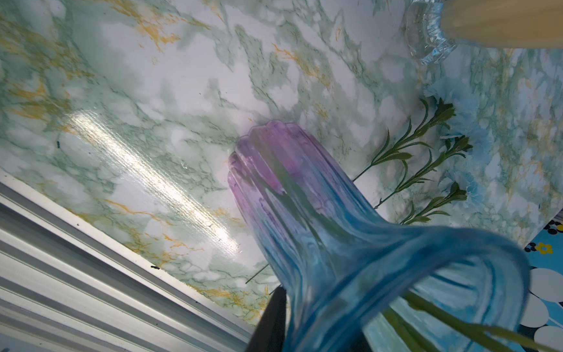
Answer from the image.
At what distance from the camera does the point at column 486, row 180 appear? In inches, please. Answer: around 15.5 inches
What depth does the camera see the point at column 168, row 315 at? In inches, please. Answer: around 11.3 inches
Need depth of the point at column 300, row 127 from the camera. In inches, please. Answer: around 9.7 inches
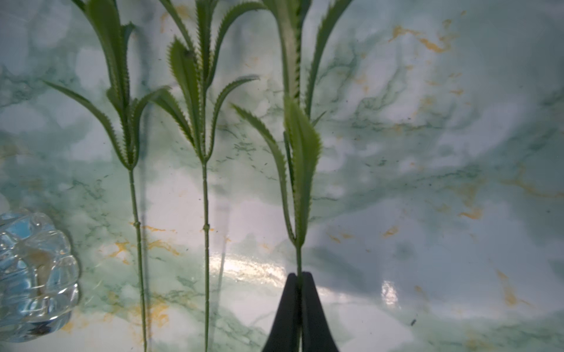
At what distance from the camera does the point at column 278, row 200 appear? In inches, please. Answer: around 4.6 inches
What depth does the camera see the point at column 377, row 299 at? In inches, please. Answer: around 4.3 inches
Need depth of the point at column 265, row 103 from the camera. In inches, please. Answer: around 4.5 inches
